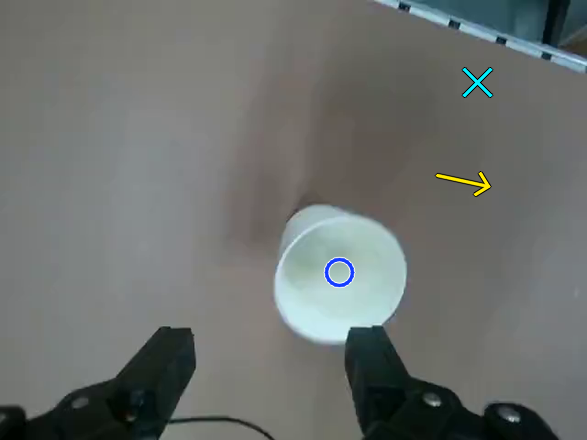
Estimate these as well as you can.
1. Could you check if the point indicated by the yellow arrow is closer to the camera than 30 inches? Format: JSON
{"answer": true}
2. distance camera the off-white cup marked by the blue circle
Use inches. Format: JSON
{"answer_in": 10.9}
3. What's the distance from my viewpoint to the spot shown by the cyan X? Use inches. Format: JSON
{"answer_in": 10.5}
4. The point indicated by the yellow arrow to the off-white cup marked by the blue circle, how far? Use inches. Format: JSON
{"answer_in": 5.6}
